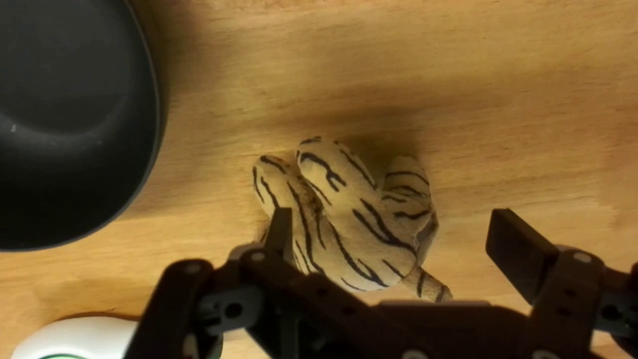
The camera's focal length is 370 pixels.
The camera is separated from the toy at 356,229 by 6.9 in.
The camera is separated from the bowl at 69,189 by 8.3 in.
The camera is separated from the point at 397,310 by 3.7 in.
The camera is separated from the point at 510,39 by 8.3 in.
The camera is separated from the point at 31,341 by 10.6 in.
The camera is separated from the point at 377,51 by 8.3 in.
